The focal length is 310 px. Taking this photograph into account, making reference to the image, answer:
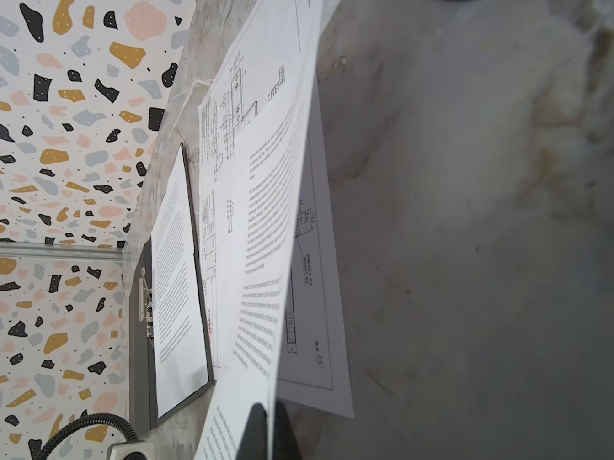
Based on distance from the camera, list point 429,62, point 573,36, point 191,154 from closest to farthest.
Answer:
1. point 573,36
2. point 429,62
3. point 191,154

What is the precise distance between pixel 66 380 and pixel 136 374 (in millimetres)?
399

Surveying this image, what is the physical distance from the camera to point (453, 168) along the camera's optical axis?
0.12m

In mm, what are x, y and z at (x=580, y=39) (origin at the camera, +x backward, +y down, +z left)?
(-98, -49, -74)

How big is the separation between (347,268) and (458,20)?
102 millimetres

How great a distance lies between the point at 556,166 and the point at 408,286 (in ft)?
0.19

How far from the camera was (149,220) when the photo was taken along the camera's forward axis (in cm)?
58.8

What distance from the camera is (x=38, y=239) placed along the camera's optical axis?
2.580ft

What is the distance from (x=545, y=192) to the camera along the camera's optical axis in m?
0.10

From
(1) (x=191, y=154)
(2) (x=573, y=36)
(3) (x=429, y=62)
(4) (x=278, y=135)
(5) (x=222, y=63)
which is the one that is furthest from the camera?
(1) (x=191, y=154)

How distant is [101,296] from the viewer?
2.822 feet

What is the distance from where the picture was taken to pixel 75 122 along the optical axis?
0.56 m

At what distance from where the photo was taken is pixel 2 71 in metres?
0.45

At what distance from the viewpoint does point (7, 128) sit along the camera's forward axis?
20.61 inches

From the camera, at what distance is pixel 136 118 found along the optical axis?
59.1 centimetres

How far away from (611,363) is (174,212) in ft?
1.44

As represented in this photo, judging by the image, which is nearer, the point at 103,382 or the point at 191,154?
the point at 191,154

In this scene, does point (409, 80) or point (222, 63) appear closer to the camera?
point (409, 80)

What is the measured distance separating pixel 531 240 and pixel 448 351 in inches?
1.69

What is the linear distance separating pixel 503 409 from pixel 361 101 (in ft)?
0.43

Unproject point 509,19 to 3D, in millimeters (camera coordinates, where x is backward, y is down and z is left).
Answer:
(-112, -64, -65)

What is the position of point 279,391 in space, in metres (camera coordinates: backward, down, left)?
(-0.190, 0.096, 0.019)

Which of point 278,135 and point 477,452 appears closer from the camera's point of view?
point 477,452
